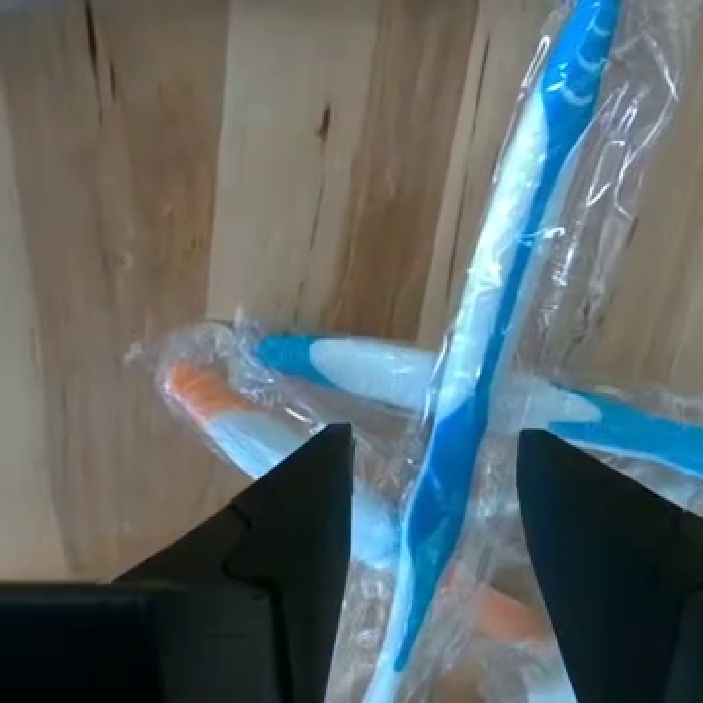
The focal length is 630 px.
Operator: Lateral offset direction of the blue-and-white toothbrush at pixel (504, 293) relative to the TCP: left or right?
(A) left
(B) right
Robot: B
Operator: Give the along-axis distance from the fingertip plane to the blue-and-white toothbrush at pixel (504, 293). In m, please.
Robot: 0.014 meters.
